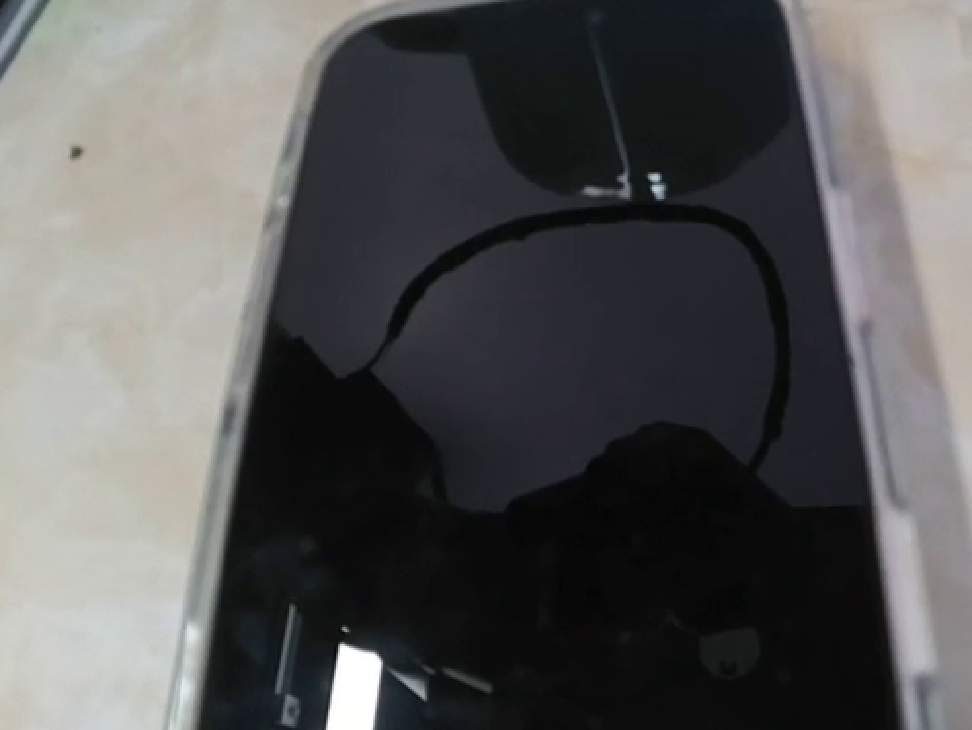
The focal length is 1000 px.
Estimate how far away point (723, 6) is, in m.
0.14
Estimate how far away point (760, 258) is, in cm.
11.5
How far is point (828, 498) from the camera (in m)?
0.10
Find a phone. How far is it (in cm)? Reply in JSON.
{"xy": [555, 500], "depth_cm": 10.2}
